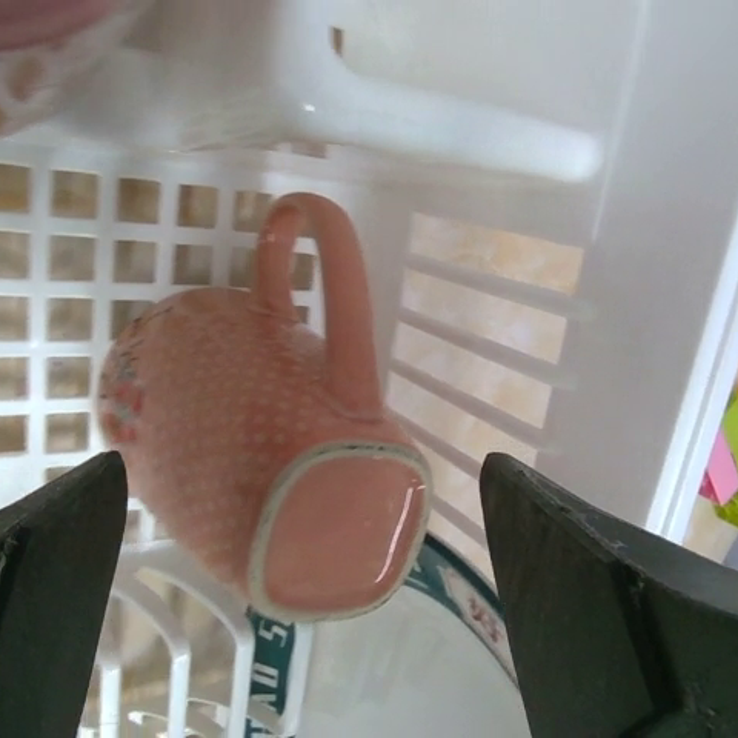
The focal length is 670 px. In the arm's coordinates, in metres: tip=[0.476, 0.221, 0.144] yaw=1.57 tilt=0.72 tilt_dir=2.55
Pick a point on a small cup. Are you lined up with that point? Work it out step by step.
Small cup: pixel (254, 431)
Where the gripper would land if it went straight down: (304, 464)
Offset right in the picture: about -0.007 m
Offset up in the picture: about 0.004 m
Picture right, in the arm's axes = (cos(yaw), sin(yaw)) = (cos(1.57), sin(1.57)) = (0.001, 1.000)
Picture up, in the arm's axes = (-sin(yaw), cos(yaw)) = (-1.000, 0.001)
Move = offset right * picture right + offset up * picture up = -0.007 * (0.001, 1.000) + 0.004 * (-1.000, 0.001) = (-0.004, -0.007) m
Target = tip + move = (0.476, 0.221) + (-0.004, -0.007) = (0.472, 0.214) m
Length of the move = sqrt((-0.004)^2 + (-0.007)^2) = 0.008 m
Lined up (within 0.02 m)? 0.008 < 0.02, so yes
